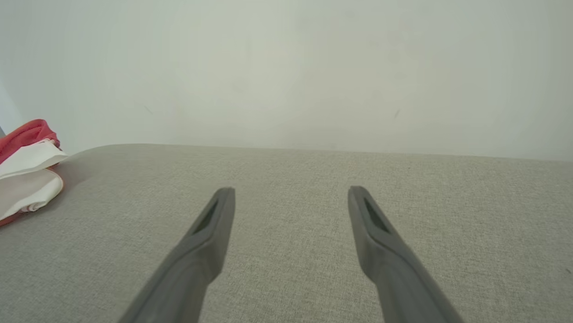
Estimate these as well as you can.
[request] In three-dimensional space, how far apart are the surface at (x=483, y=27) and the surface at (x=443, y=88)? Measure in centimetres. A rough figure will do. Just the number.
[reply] 10
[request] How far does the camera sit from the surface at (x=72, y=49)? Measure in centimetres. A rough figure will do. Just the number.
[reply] 69
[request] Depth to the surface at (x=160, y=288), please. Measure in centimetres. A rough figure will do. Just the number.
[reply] 7
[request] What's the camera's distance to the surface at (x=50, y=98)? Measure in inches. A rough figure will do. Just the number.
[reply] 32
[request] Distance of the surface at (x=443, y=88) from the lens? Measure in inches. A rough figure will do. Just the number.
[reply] 17
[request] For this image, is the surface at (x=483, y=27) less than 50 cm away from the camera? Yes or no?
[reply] yes
